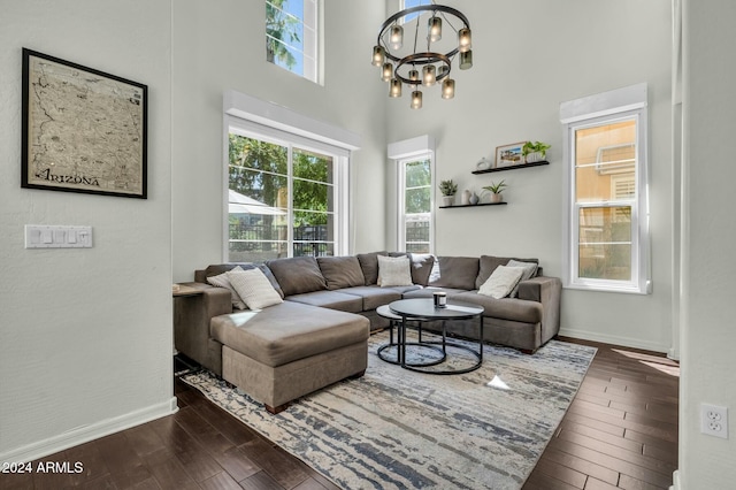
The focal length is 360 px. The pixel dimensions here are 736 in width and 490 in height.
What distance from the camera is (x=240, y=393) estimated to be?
8.32 feet

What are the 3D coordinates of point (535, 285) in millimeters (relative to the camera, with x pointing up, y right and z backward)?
(-408, 1674, -3562)

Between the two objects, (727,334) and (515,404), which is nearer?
(727,334)

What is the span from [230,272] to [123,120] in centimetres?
156

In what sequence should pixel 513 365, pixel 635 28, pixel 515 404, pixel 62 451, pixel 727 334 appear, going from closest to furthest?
pixel 727 334 < pixel 62 451 < pixel 515 404 < pixel 513 365 < pixel 635 28

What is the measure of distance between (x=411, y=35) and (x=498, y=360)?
196 inches

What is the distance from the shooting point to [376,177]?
572 cm

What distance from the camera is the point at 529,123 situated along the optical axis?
4387 millimetres

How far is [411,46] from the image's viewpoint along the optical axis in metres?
5.70

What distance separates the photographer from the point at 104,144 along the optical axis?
2023mm

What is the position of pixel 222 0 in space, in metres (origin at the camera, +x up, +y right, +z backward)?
(2.62, -1.56, -3.82)

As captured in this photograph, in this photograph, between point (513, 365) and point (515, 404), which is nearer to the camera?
point (515, 404)

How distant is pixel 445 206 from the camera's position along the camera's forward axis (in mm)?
5020

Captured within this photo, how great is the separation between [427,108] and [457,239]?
79.5 inches

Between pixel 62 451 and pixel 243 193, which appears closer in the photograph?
pixel 62 451

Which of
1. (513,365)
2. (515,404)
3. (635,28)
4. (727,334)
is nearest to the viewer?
(727,334)

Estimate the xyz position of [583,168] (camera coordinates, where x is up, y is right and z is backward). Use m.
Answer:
(0.87, 2.47, -4.07)

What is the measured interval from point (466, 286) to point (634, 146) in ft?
7.68

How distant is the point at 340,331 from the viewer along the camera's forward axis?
2.58 metres

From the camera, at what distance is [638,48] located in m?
3.67

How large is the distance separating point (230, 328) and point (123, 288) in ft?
2.38

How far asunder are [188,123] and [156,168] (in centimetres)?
156

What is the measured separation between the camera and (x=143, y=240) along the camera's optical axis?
2203mm
